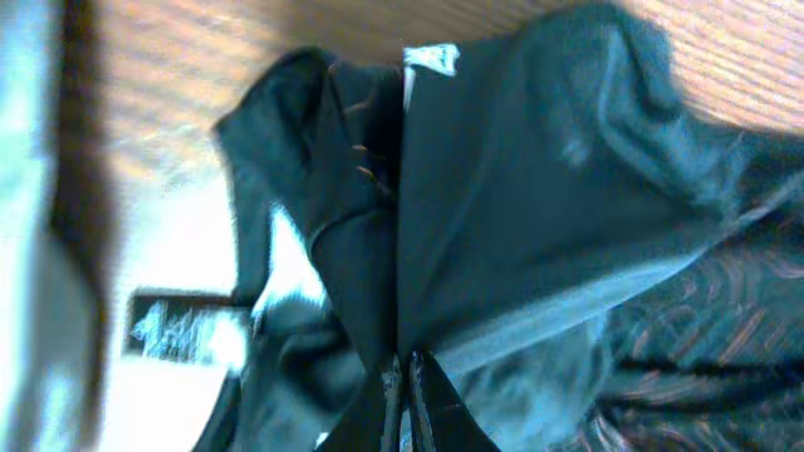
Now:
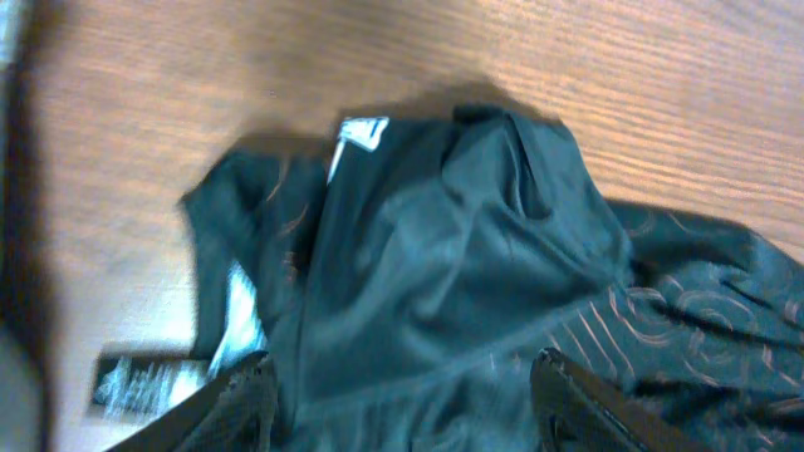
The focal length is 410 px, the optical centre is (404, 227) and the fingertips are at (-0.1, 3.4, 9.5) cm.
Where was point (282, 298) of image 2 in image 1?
[348, 239]
